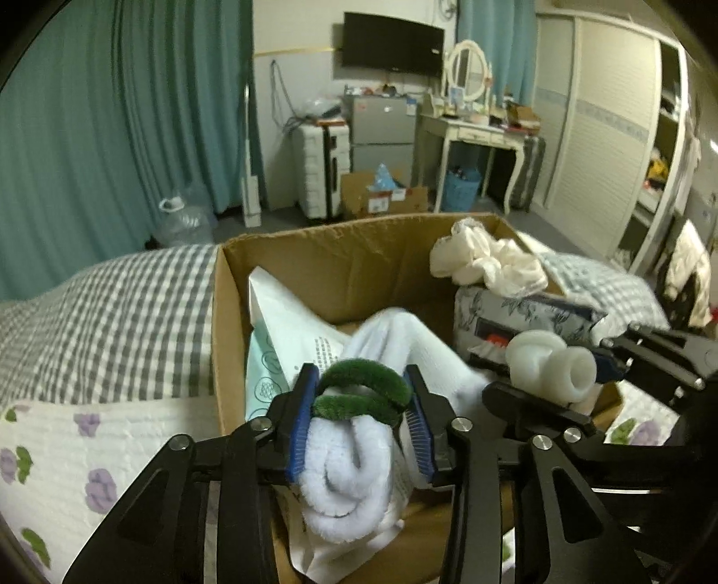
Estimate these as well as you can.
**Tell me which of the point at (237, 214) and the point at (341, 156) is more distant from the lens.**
The point at (237, 214)

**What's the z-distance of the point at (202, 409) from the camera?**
0.179 m

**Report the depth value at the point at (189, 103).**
1.158 m

